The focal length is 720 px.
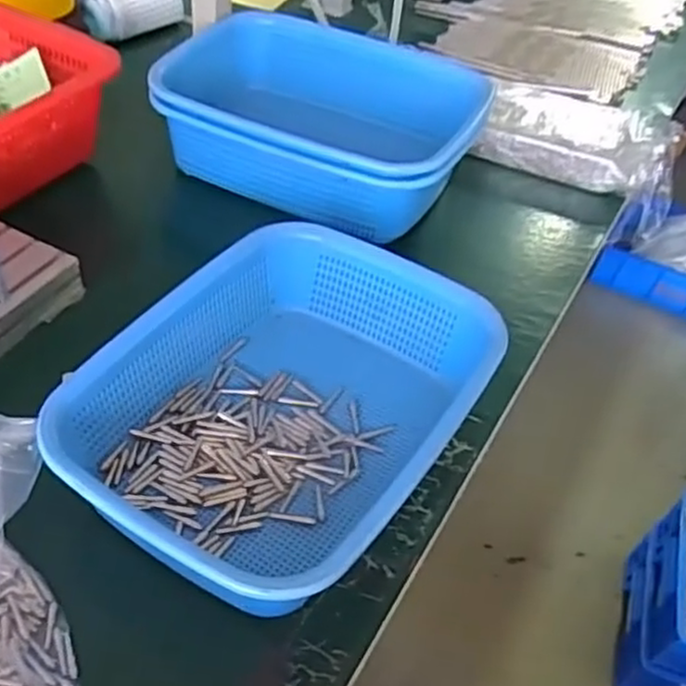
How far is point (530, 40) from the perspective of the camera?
3.082 feet

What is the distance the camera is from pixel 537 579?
1256mm

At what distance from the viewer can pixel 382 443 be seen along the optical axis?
50.0cm

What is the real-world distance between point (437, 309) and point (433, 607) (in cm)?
73.7

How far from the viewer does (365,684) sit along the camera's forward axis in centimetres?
106.3

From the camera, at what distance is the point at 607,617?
4.009 ft

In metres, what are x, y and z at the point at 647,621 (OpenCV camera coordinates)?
(0.480, 0.451, 1.142)

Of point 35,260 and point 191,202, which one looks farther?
point 191,202

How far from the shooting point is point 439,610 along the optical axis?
112.3 cm

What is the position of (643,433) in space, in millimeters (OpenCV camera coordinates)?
(619, 206, 1579)

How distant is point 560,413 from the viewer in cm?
151.7

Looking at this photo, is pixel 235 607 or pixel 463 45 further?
pixel 463 45

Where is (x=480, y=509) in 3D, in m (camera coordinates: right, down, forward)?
(0.250, 0.318, 1.335)

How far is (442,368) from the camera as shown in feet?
1.806

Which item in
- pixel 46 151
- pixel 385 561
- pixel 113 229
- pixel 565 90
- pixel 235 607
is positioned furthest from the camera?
pixel 565 90

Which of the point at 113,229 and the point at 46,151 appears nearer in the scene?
the point at 46,151

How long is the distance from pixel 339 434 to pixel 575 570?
95.9 centimetres

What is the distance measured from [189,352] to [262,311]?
8.0 cm

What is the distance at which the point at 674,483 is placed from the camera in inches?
58.81

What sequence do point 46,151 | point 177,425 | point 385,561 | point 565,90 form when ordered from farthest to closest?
1. point 565,90
2. point 46,151
3. point 177,425
4. point 385,561

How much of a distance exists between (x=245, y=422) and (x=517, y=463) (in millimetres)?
1041

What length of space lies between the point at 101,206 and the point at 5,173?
0.127 m

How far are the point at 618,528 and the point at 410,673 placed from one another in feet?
1.824
